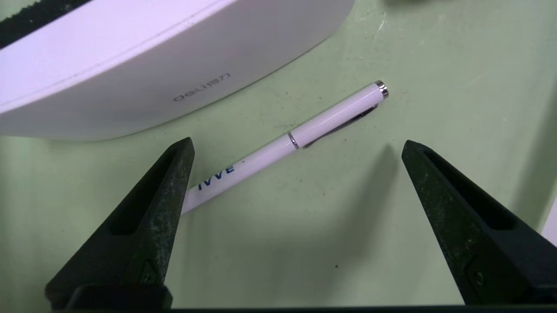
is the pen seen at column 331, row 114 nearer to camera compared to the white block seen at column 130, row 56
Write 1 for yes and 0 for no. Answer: 0
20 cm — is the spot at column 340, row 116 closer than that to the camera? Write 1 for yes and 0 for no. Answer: 1
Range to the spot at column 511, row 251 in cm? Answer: Looks like 6.7 cm.
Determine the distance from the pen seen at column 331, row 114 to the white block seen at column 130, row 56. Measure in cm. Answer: approx 8.5 cm
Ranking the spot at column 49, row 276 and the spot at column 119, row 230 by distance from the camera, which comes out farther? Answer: The more distant is the spot at column 49, row 276.
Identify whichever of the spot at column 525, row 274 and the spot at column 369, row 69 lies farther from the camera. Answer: The spot at column 369, row 69 is the farther one.
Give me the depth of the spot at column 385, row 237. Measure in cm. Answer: That's 14.5 cm.
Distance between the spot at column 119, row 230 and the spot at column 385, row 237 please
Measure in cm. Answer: Around 12.2 cm.
